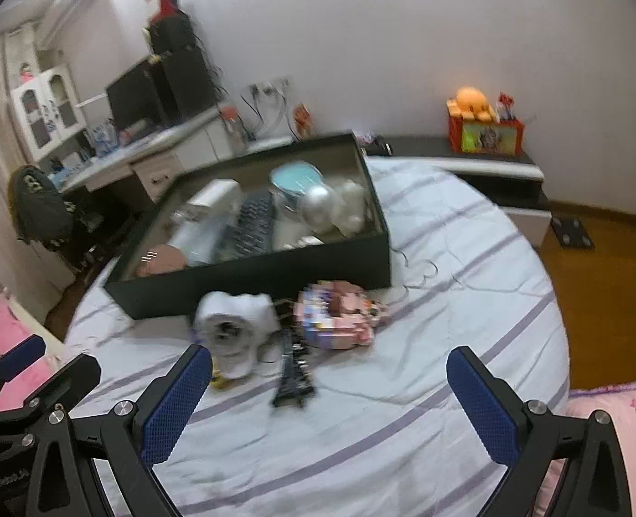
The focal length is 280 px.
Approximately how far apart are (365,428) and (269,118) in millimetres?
1508

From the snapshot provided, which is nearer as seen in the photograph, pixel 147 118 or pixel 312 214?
pixel 312 214

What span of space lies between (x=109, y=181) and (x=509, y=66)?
6.842 feet

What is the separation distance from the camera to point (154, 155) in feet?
3.361

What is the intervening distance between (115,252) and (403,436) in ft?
7.318

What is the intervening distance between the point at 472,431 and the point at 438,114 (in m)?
1.379

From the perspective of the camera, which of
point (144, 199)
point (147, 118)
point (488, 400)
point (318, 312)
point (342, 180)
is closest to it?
point (488, 400)

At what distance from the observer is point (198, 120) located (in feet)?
3.658

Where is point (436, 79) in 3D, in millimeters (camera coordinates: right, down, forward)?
(537, -833, 1020)

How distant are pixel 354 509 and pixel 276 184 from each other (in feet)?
1.034

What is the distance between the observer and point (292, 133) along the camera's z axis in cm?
139.9

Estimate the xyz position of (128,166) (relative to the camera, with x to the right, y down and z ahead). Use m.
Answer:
(-0.918, -0.451, 1.083)

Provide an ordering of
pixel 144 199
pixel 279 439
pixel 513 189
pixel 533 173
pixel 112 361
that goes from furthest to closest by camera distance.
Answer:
1. pixel 144 199
2. pixel 513 189
3. pixel 533 173
4. pixel 112 361
5. pixel 279 439

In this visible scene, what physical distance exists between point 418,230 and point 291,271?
0.135 m

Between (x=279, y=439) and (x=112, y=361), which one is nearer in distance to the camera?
(x=279, y=439)

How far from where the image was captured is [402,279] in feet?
0.734

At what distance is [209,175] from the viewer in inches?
15.40

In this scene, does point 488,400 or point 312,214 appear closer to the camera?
point 488,400

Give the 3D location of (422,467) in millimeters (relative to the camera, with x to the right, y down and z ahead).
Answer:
(58, 116, 117)

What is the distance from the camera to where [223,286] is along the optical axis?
0.217 m

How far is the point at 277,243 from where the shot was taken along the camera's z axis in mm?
293

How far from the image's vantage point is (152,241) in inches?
12.71

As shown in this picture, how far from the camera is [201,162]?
1.179 metres
